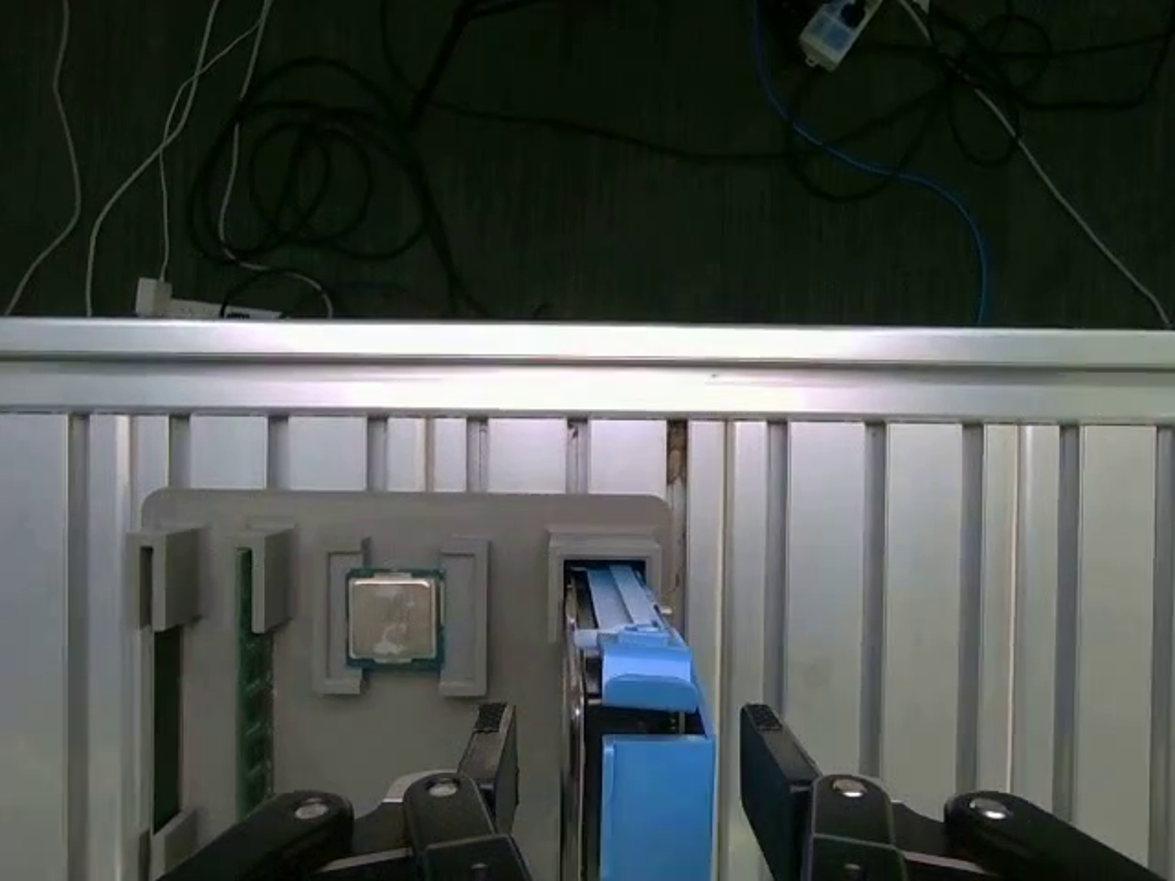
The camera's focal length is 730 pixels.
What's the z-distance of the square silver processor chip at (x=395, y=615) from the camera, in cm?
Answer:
Depth: 27.1 cm.
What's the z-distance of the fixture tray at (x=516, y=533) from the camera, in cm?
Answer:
Depth: 28.2 cm.
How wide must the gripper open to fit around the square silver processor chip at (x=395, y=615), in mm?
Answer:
Close to 35 mm.
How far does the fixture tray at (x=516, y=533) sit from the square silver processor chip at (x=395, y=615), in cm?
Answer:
I'd say 5.5 cm.
